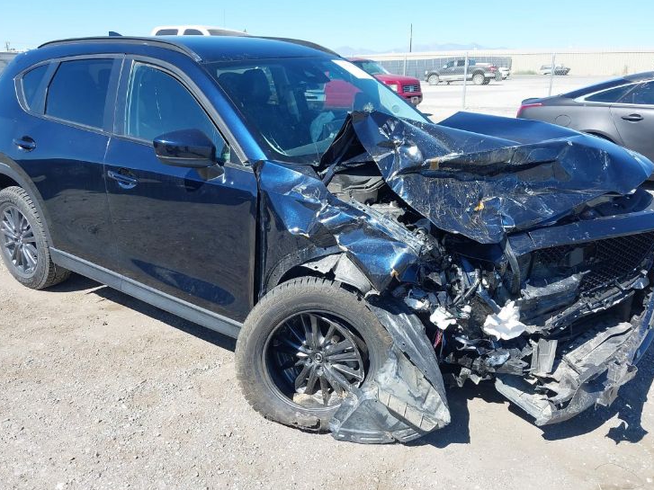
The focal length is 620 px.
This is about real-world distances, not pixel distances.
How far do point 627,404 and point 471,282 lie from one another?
1390 millimetres

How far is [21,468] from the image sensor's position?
3.02 meters

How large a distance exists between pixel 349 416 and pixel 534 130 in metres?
2.04

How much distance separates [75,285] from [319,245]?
121 inches

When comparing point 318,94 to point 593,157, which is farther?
point 318,94

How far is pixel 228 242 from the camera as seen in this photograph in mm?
3367

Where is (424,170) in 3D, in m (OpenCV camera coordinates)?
(0.48, -0.37, 3.08)

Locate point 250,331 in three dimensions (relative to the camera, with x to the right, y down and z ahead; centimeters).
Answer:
(-40, 45, 324)

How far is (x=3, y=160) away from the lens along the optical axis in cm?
467

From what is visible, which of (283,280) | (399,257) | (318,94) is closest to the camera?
(399,257)

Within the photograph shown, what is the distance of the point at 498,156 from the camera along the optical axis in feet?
10.2

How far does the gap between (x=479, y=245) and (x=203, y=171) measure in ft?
4.95

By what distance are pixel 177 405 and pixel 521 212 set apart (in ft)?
7.07

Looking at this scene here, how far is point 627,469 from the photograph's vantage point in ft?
9.91

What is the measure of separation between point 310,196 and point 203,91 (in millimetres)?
975

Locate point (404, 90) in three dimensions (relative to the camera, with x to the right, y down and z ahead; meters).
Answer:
(2.14, -4.28, 17.11)

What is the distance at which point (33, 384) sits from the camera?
12.4ft

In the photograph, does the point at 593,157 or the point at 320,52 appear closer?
the point at 593,157

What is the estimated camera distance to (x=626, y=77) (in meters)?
8.27

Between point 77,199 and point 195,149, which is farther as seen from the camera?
point 77,199

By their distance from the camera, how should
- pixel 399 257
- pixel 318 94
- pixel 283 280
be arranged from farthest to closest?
pixel 318 94 > pixel 283 280 > pixel 399 257

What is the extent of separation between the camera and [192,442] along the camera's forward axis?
322 cm

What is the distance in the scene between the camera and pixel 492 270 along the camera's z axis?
292cm
